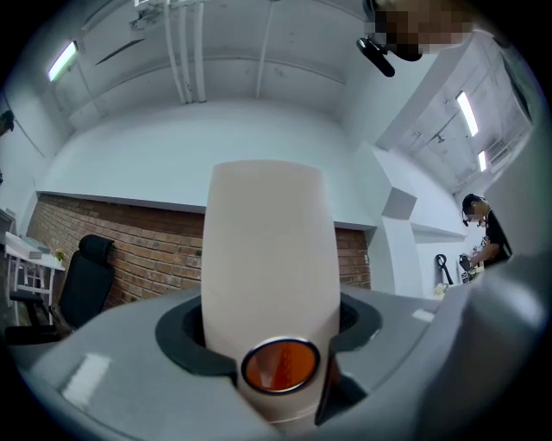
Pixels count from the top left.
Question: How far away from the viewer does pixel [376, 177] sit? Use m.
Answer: Depth: 0.815 m.

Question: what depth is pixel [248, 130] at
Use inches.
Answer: I'd say 38.7 in.

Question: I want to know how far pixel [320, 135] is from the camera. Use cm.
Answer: Roughly 116.6 cm from the viewpoint.

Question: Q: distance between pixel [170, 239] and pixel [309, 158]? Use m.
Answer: 1.123 m

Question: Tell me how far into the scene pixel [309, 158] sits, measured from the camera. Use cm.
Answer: 95.8 cm from the camera.

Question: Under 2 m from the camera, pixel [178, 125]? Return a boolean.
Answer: true

